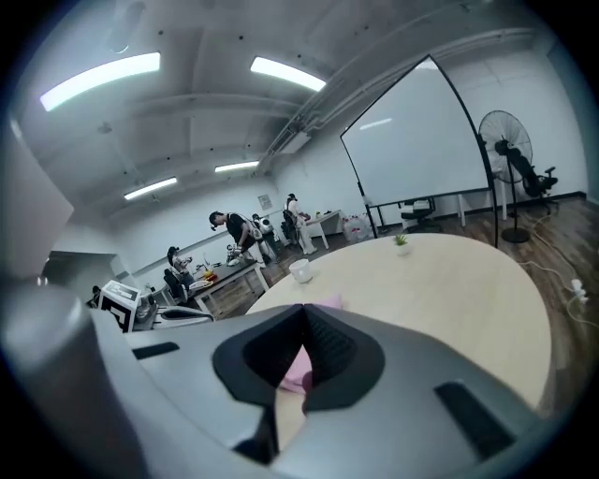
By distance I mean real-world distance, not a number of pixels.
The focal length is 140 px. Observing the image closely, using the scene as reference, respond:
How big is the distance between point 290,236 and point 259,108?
2.983 meters

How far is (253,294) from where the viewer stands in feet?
8.228

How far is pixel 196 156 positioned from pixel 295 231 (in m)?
3.159

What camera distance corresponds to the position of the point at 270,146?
326.0cm

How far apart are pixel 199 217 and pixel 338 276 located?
4729 mm

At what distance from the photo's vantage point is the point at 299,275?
636 mm

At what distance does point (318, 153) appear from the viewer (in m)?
3.573

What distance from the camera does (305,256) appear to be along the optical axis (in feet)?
11.536

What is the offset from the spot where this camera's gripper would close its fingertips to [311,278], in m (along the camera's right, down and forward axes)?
(0.038, 0.151, 0.565)

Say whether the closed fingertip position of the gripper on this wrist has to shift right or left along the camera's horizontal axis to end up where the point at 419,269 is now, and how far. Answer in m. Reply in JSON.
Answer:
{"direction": "right", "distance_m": 0.396}

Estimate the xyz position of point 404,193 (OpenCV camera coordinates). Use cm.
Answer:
(87.6, -38.1, 105.8)

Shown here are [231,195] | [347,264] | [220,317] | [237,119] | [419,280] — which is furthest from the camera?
[231,195]

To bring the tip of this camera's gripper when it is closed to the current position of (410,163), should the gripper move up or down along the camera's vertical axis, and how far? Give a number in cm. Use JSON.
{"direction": "up", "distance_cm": 63.0}

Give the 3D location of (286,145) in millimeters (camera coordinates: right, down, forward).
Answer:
(-476, -2411, 3335)

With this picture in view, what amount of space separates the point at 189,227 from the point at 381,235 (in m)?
5.201

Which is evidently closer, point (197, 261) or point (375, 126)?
point (375, 126)

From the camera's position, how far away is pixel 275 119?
2859 millimetres

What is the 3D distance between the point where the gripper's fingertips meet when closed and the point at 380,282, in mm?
439

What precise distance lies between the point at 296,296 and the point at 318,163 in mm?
3931

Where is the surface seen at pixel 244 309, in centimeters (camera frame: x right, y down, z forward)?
(-97.2, 117.8, 203.4)

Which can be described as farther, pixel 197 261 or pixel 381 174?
pixel 197 261

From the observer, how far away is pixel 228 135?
2697 mm

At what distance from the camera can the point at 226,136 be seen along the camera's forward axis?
268.0 centimetres

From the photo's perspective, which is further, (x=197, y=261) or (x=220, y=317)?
(x=197, y=261)

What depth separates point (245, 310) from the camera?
2.006m

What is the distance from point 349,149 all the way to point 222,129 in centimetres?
291.7

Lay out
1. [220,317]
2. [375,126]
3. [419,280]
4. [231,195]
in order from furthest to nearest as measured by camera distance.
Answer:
[231,195], [220,317], [375,126], [419,280]
